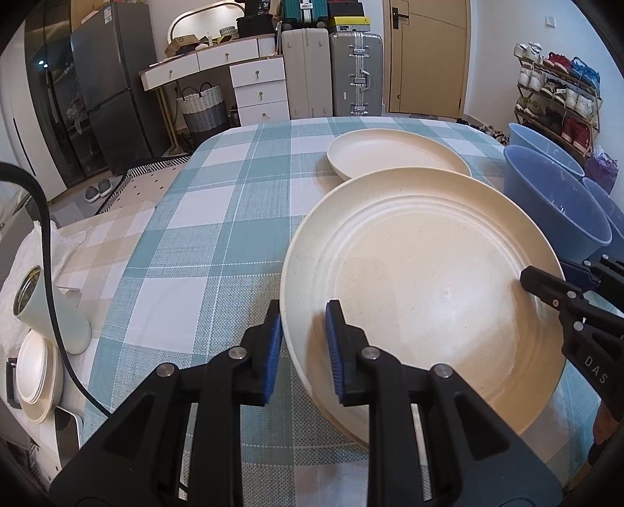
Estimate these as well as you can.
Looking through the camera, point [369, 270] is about 15cm away.
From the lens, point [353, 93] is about 135cm away.
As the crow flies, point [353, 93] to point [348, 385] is 168cm.
